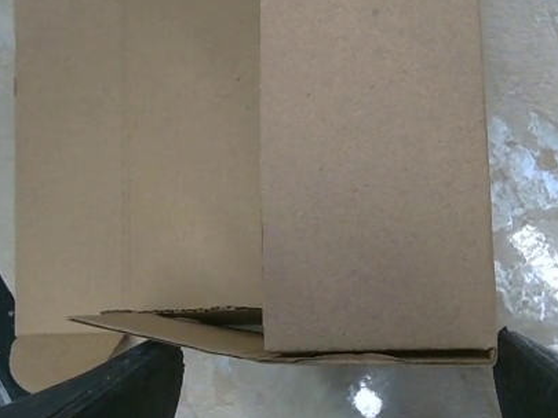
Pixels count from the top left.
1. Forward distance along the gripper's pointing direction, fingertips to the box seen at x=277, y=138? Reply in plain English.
Around 20 mm to go.
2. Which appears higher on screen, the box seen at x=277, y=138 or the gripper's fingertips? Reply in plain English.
The box seen at x=277, y=138 is higher in the photo.
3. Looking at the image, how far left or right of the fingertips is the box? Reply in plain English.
12 mm to the left, more or less.
